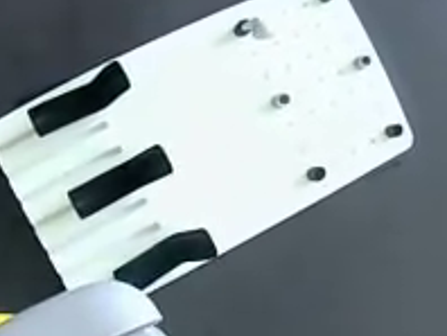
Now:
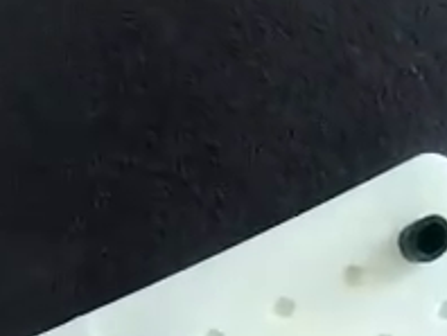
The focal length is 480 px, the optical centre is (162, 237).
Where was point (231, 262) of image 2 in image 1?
[269, 1]
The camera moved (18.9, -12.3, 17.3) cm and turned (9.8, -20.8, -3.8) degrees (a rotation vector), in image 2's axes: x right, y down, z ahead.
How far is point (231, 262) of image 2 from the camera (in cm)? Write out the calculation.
In image 1: (269, 1)
Lens distortion: too large to triangulate
Estimated depth ≈ 12.6 cm
